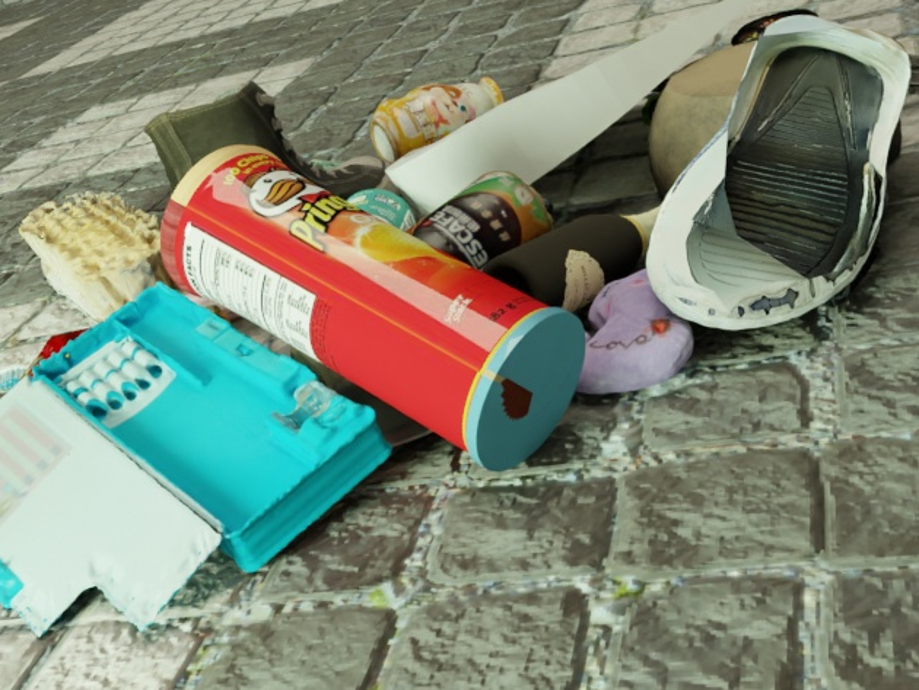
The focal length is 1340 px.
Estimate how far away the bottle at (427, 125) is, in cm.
109.7
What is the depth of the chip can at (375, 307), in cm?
66.3
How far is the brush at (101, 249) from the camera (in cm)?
101.9
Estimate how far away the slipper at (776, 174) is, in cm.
73.4
